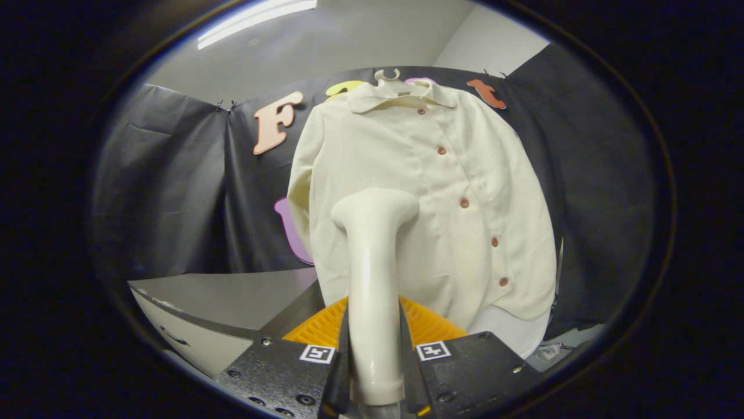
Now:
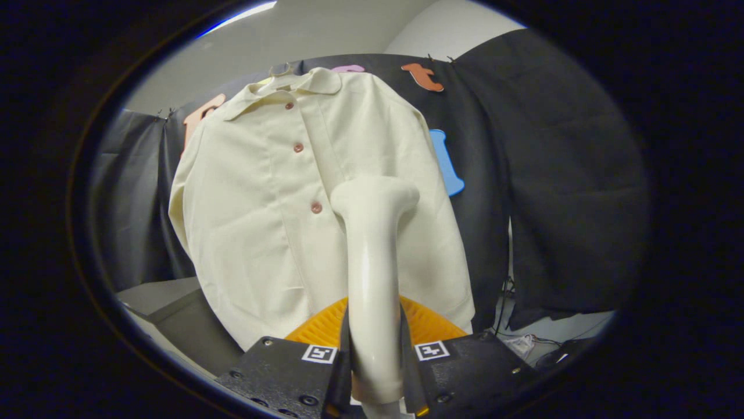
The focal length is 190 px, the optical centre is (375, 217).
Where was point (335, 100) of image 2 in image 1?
[456, 113]
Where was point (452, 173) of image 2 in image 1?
hidden
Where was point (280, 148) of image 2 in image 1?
[424, 148]
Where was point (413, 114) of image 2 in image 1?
[513, 133]
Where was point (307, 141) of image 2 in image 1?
[449, 146]
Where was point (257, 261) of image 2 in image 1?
[410, 247]
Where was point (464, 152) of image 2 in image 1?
hidden
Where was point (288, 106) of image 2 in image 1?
[420, 111]
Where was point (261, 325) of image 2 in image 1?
hidden
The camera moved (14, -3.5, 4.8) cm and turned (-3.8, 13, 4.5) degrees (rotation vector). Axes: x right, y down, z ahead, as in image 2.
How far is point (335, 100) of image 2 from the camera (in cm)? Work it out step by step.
Same point in image 1: (456, 113)
Lens distortion: too large to triangulate
Depth by eye ≈ 26.2 cm
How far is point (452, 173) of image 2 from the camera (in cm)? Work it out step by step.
Same point in image 1: hidden, so can't triangulate
Depth by eye ≈ 62.3 cm
